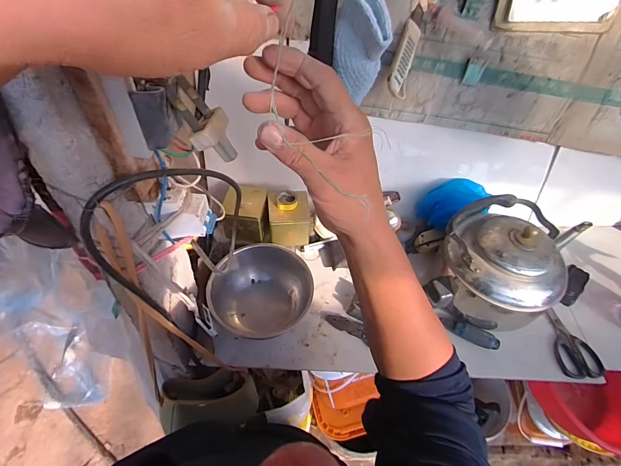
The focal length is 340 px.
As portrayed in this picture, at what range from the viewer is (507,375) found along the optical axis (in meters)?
0.689

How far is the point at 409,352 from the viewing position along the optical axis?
0.346m

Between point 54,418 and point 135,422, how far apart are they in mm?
324

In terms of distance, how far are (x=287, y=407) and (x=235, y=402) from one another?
0.641 ft

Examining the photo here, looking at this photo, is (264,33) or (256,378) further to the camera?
(256,378)

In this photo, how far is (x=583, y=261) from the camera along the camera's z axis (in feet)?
2.648

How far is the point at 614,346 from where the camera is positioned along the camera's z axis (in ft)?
2.378

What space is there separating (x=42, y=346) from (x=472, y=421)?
1795mm

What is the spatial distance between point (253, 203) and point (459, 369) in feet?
1.611

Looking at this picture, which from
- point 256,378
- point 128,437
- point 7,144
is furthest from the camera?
point 128,437

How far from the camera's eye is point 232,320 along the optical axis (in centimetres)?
66.9

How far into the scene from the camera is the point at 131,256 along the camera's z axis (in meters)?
0.385

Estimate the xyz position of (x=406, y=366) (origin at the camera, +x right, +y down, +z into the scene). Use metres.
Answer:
(0.100, 0.139, 0.349)

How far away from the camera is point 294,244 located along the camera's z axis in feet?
2.482

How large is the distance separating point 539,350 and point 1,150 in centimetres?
87.7

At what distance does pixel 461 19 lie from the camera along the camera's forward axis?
2.072 feet

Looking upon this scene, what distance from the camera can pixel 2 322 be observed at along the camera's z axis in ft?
4.930

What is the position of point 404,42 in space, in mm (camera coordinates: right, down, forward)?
(173, -349, 616)

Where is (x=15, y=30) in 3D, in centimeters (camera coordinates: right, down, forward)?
(-9.8, -6.7, 11.1)

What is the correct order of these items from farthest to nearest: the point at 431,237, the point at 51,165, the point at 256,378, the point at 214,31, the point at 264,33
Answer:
the point at 256,378
the point at 431,237
the point at 51,165
the point at 264,33
the point at 214,31

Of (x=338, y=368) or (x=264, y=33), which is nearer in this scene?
(x=264, y=33)

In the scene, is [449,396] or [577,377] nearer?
[449,396]

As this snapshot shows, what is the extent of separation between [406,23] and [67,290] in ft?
4.503
